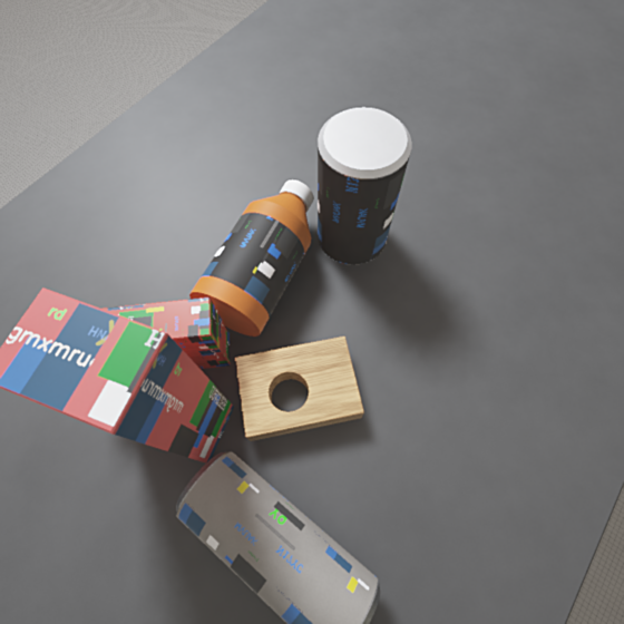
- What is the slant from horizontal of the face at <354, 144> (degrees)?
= 0
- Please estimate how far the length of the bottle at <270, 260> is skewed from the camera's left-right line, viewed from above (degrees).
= 65
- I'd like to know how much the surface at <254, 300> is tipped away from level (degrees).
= 47
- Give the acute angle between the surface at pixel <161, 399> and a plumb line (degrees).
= 0
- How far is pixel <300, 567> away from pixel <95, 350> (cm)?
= 17.2
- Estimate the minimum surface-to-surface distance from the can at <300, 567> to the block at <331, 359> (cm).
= 1.4
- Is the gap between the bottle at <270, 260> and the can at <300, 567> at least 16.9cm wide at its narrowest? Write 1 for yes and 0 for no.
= 0
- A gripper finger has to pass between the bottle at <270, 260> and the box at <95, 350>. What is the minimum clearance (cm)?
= 5.8
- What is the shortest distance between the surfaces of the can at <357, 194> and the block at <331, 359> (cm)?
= 7.8
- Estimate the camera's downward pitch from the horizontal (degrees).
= 66
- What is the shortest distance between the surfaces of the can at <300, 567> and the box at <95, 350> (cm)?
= 0.9
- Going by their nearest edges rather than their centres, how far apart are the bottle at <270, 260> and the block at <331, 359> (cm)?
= 1.5
